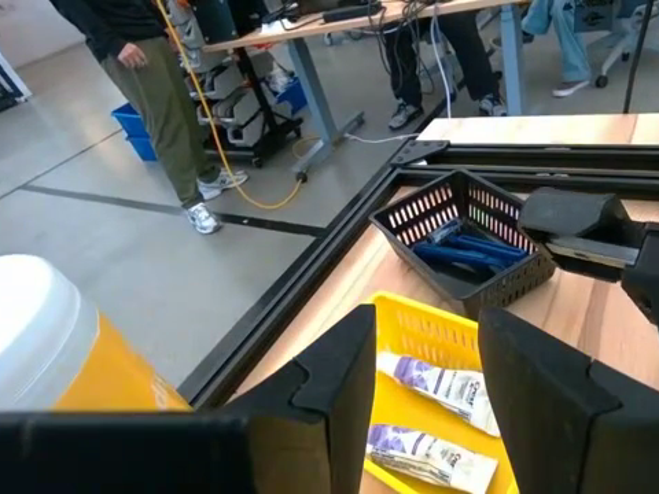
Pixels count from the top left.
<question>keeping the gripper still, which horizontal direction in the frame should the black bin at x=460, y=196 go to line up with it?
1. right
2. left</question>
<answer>2</answer>
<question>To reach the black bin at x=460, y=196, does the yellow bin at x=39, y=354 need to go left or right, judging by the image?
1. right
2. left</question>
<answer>1</answer>
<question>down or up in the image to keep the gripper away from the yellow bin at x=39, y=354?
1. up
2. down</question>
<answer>1</answer>
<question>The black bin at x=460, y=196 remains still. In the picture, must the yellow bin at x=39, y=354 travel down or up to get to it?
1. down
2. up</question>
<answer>2</answer>
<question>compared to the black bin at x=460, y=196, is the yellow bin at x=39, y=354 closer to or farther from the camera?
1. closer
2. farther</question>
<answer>1</answer>
